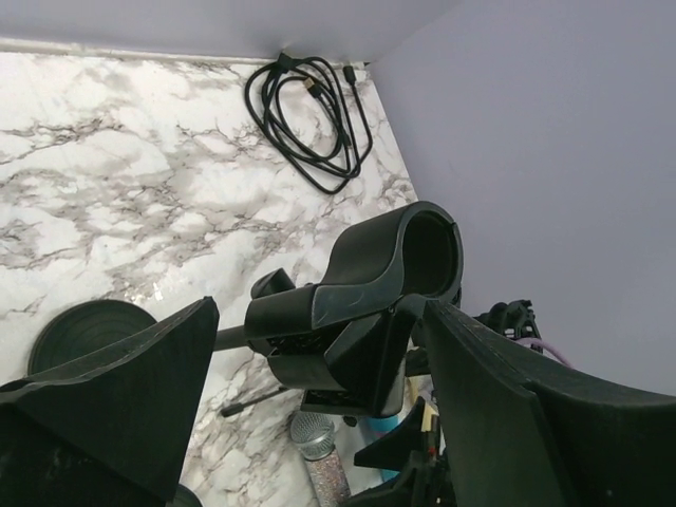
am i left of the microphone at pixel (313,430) no
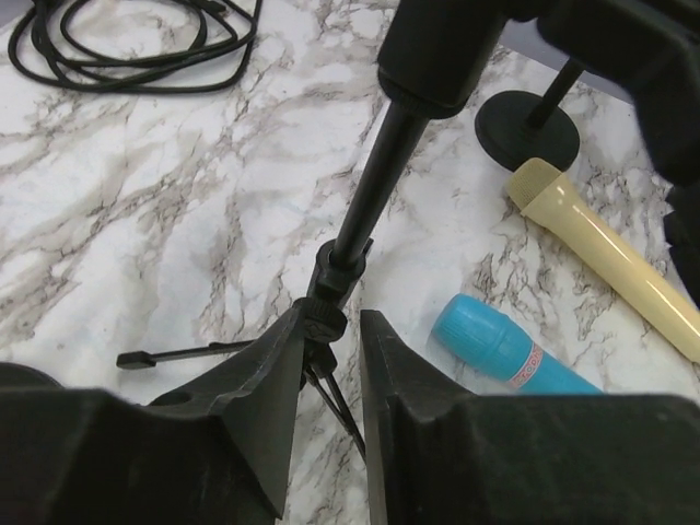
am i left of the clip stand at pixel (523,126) yes
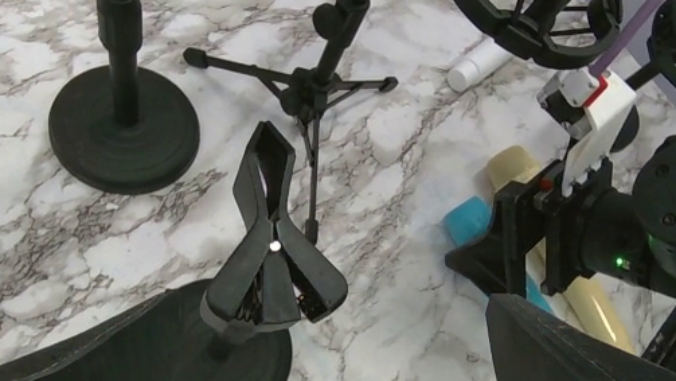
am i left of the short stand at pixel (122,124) no
